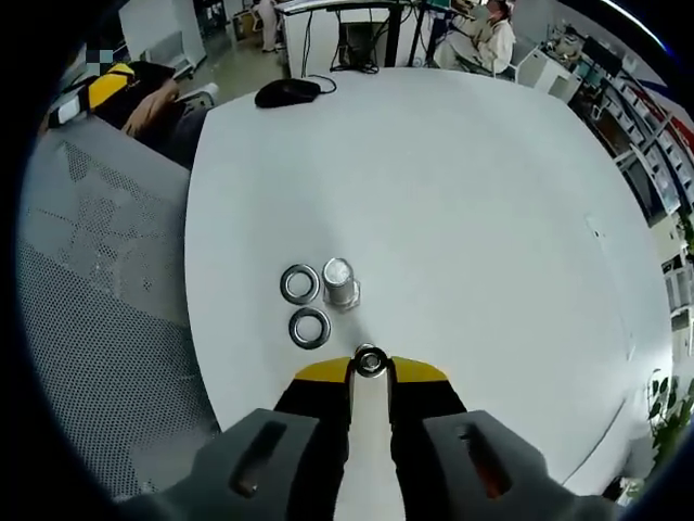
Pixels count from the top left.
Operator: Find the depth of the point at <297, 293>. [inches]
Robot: Looking through the camera, the point at <297, 293> is about 7.5 in away.
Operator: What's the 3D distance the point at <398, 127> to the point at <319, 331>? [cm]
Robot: The estimated distance from the point at <319, 331> to the point at <398, 127> is 27.3 cm.
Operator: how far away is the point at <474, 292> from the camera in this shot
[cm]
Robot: From where the picture was taken, the point at <474, 292> is about 19.9 cm away.
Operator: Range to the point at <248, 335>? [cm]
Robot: From where the picture was taken, the point at <248, 335> is about 17.5 cm away.
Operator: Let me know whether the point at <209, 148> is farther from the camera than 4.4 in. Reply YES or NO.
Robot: YES
